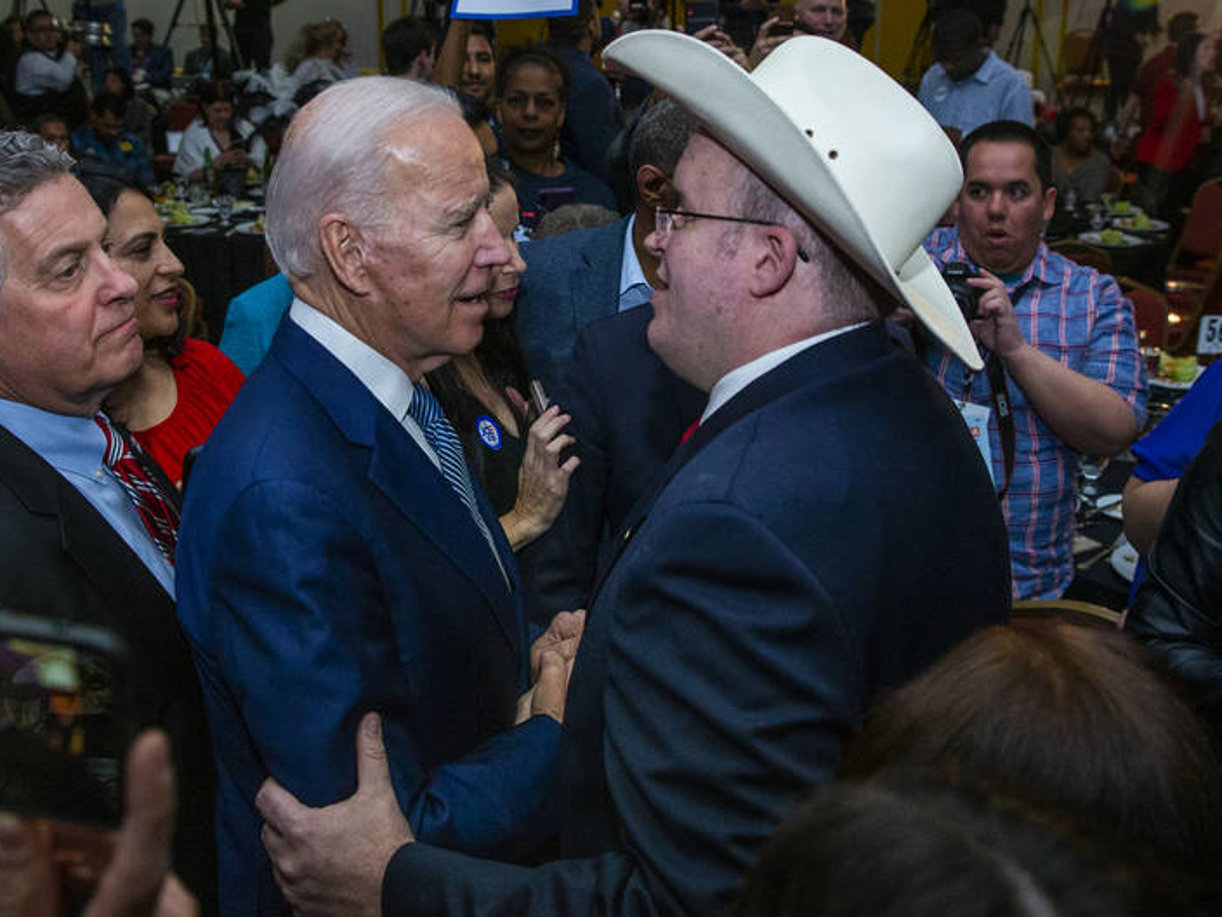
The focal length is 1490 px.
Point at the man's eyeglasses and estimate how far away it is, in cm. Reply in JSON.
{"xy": [681, 216], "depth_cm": 130.6}
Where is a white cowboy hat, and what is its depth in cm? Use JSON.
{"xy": [827, 153], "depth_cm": 123.6}
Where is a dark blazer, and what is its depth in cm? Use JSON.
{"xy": [13, 568], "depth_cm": 129.5}
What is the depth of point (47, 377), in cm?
143.0
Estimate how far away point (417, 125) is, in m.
1.39
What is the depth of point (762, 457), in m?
1.11
